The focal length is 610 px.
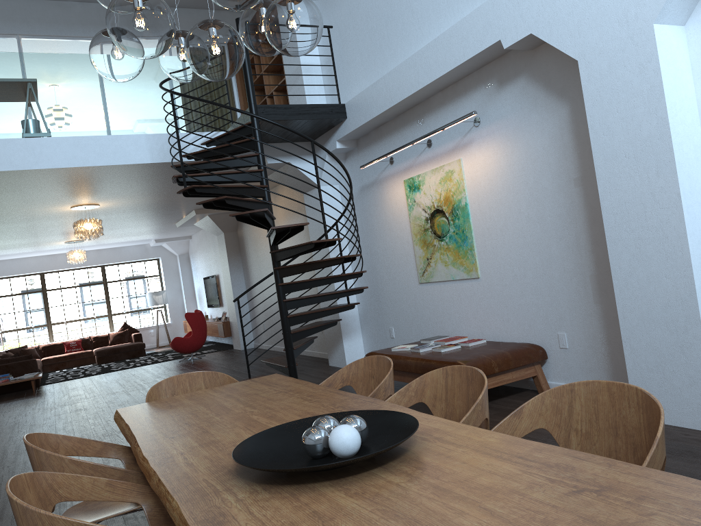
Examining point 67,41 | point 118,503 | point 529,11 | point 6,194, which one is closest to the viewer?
point 118,503

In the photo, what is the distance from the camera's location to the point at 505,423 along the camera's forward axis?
214 centimetres

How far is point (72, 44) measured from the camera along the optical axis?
991cm

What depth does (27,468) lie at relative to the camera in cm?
547

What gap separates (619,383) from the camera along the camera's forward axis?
1.96m

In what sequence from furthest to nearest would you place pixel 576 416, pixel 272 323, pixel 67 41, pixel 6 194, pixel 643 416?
pixel 272 323, pixel 67 41, pixel 6 194, pixel 576 416, pixel 643 416

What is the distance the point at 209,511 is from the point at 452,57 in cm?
480

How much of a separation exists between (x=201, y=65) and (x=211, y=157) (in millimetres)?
5002

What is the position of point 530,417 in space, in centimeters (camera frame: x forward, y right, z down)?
(215, 64, 55)

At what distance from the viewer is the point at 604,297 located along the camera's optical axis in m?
4.70

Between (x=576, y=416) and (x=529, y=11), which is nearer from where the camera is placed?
(x=576, y=416)

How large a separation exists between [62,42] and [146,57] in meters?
9.06

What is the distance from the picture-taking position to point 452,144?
6.14m

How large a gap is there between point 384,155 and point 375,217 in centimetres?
112

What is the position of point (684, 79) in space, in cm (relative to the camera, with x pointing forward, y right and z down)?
(383, 210, -115)

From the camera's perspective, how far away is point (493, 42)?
500 cm

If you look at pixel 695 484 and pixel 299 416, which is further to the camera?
pixel 299 416

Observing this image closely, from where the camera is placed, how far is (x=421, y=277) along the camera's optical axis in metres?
6.94

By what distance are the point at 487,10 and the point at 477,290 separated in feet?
8.51

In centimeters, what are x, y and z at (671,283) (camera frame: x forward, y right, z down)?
(386, 204, 13)

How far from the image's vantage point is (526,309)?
216 inches

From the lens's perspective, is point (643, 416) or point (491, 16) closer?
point (643, 416)

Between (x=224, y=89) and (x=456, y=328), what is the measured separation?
433 centimetres
